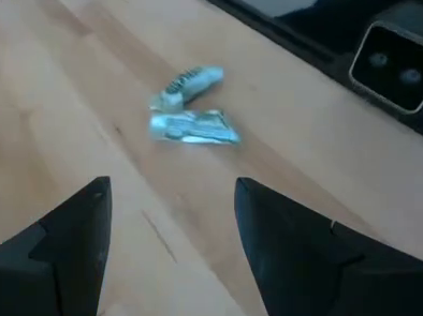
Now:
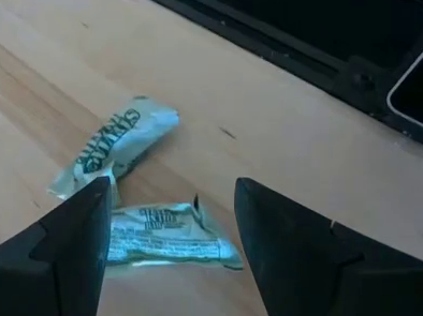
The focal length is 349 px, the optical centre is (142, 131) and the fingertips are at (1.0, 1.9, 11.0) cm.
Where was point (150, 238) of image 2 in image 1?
[195, 125]
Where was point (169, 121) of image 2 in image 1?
[216, 75]
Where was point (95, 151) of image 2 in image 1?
[174, 85]
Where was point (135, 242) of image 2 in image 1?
[187, 126]
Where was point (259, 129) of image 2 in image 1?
[271, 87]
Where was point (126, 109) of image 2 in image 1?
[195, 66]
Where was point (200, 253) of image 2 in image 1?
[219, 134]
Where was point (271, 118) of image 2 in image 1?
[280, 83]
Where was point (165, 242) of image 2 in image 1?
[202, 127]
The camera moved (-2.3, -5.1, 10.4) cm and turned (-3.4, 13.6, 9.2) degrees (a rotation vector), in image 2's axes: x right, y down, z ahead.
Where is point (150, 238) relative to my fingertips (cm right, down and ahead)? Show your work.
Same point in image 1: (195, 125)
Lens distortion: small
With the camera's turn undone = (195, 125) rotated by (3.4, -13.6, -9.2) degrees = (109, 103)
Shift in y = 103 − 238 = -135 px
Pixels from centre = 103 − 131 = -28 px
Depth = (focal length × move down − pixels from centre × move ahead) / shift = (349 × (-5.1) − (-28) × 10.4) / (-135) = (-1779.9 − (-291.2)) / (-135) = -1488.7 / (-135) = 11.0 cm
Right of the camera = (x − centre x) × depth / focal length = (150 − 142) × 11.0 / 349 = 0.3 cm
Down from the camera = (y − centre y) × depth / focal length = (238 − 131) × 11.0 / 349 = 3.4 cm
Offset = (right, down, depth) − fingertips = (0.3, 3.4, 11.0) − (1.0, 1.9, 11.0) = (-0.7, 1.5, 0.0) cm
Is that point where the fingertips would close? maybe
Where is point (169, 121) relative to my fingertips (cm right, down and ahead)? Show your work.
Same point in image 1: (216, 75)
Lens distortion: small
With the camera's turn undone = (216, 75) rotated by (3.4, -13.6, -9.2) degrees = (121, 50)
Shift in y = 50 − 121 = -71 px
Pixels from centre = 50 − 131 = -81 px
Depth = (focal length × move down − pixels from centre × move ahead) / shift = (349 × (-5.1) − (-81) × 10.4) / (-71) = (-1779.9 − (-842.4)) / (-71) = -937.5 / (-71) = 13.2 cm
Right of the camera = (x − centre x) × depth / focal length = (169 − 142) × 13.2 / 349 = 1.0 cm
Down from the camera = (y − centre y) × depth / focal length = (121 − 131) × 13.2 / 349 = -0.4 cm
Offset = (right, down, depth) − fingertips = (1.0, -0.4, 13.2) − (1.0, 1.9, 11.0) = (0.0, -2.3, 2.2) cm
Is that point where the fingertips would close? no
